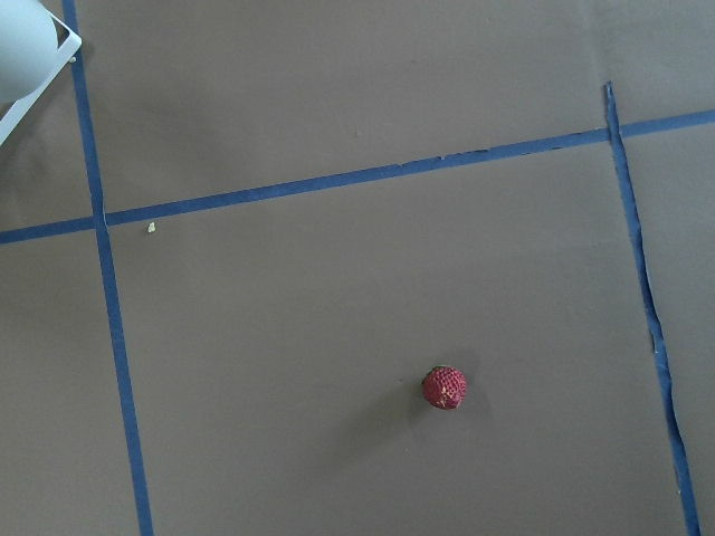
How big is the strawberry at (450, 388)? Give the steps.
True span ≈ 3.0 cm
Opposite edges: (422, 388), (466, 388)
Span in pixels = 466 - 422 = 44 px
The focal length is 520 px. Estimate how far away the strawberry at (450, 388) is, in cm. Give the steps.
Depth = focal length * true span / span in pixels = 520 * 3.0 / 44 = 35.5 cm
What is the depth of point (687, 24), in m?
0.398
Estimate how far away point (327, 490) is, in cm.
38.8
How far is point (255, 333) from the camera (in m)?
0.393
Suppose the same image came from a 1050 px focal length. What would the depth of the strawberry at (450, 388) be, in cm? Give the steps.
Depth = focal length * true span / span in pixels = 1050 * 3.0 / 44 = 71.6 cm
